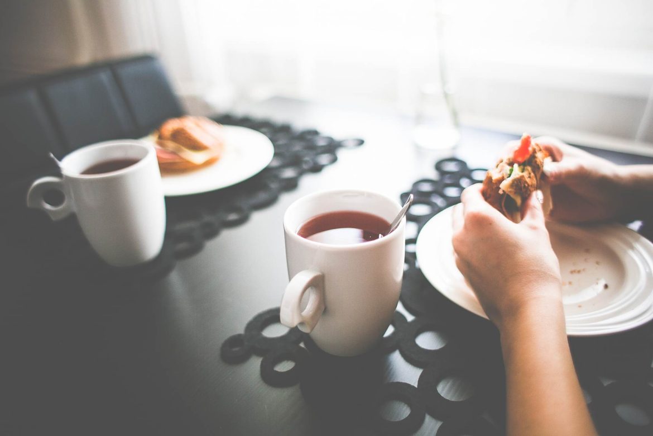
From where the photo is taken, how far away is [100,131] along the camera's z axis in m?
1.20

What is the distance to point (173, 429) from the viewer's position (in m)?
0.38

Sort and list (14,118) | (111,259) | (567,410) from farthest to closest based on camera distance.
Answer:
1. (14,118)
2. (111,259)
3. (567,410)

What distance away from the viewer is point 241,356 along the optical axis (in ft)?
1.45

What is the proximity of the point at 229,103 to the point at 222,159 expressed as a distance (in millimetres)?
1380

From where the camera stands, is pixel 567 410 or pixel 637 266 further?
pixel 637 266

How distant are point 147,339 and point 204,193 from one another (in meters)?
0.34

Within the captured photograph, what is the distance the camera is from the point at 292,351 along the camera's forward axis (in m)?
0.44

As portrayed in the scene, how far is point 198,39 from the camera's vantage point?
2043mm

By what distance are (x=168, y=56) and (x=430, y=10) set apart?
1554 millimetres

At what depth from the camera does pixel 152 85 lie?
1296mm

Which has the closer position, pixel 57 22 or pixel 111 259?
pixel 111 259

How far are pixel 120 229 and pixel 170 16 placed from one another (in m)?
2.02

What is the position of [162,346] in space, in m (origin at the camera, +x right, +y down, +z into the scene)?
(-0.18, 0.14, 0.47)

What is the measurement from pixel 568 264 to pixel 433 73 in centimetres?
110

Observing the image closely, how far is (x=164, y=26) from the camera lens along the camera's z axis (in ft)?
7.34

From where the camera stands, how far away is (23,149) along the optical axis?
102 centimetres

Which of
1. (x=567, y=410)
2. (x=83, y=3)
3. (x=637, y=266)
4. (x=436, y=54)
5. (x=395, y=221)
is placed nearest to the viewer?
(x=567, y=410)

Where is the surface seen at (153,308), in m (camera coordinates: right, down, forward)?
(-0.21, 0.11, 0.52)

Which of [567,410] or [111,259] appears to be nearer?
[567,410]

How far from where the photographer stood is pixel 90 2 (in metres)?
2.40

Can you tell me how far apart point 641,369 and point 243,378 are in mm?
374

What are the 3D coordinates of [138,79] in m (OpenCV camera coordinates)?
(-0.55, -0.41, 1.27)
